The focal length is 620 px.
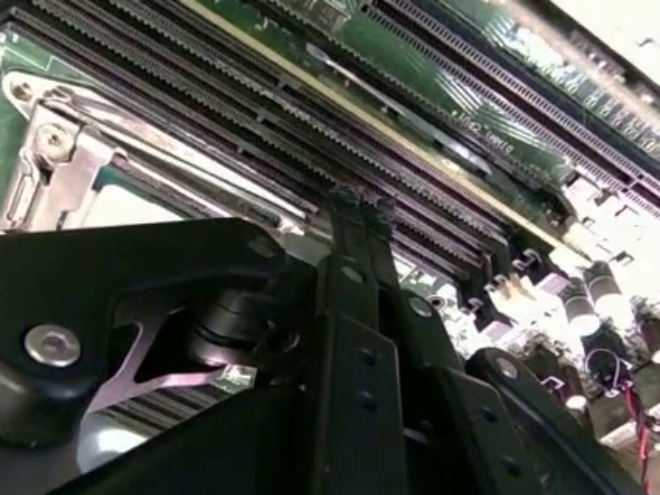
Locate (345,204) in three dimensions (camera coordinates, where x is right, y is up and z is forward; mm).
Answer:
(4, 10, 151)

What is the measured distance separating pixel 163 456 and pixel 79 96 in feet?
0.361

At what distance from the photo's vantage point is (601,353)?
178 millimetres

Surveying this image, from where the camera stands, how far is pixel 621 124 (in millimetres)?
145

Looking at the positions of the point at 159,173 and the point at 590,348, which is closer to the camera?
the point at 159,173

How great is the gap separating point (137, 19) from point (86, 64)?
0.69 inches

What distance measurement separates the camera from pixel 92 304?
79mm

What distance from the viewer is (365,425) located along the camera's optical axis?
0.076 meters

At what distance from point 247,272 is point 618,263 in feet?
0.369

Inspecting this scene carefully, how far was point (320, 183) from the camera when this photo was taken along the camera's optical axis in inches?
6.22

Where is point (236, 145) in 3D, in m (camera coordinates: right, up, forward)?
(-0.023, 0.025, 0.152)

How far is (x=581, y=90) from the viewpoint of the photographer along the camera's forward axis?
14.1 cm

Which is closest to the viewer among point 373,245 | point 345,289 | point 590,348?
point 345,289

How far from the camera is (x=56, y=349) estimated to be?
0.229ft

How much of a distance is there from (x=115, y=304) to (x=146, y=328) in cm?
1.3

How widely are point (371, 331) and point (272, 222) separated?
0.075 meters

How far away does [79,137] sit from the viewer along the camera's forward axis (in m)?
0.151

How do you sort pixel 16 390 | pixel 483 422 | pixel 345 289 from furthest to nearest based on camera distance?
pixel 345 289 → pixel 483 422 → pixel 16 390

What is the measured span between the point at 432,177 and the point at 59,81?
0.094 metres

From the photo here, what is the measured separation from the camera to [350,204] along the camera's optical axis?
0.499 feet

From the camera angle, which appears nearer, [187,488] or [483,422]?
[187,488]

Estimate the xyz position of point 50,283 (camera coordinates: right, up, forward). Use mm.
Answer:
(-37, -5, 79)

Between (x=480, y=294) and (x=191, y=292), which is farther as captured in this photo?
(x=480, y=294)
